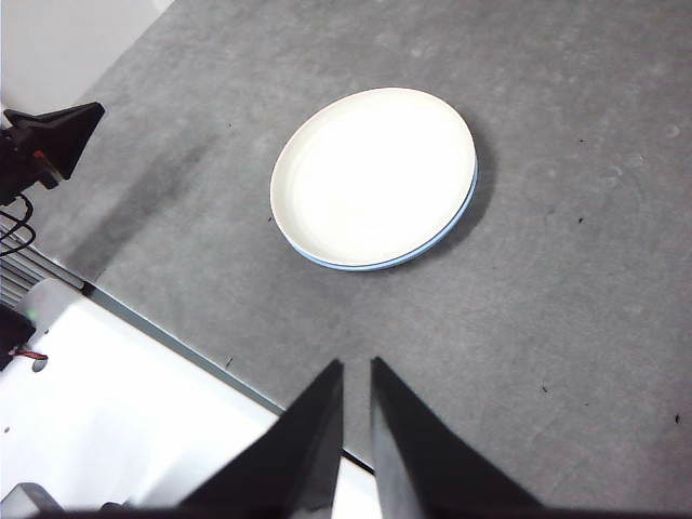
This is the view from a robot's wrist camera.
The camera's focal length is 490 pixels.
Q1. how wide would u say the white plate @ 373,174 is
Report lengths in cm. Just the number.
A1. 20.0

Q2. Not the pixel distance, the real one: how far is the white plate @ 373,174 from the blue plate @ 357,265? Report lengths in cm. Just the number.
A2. 11.6

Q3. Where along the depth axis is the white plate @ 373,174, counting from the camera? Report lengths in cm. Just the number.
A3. 49.1

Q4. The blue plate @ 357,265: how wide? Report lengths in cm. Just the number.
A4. 20.0

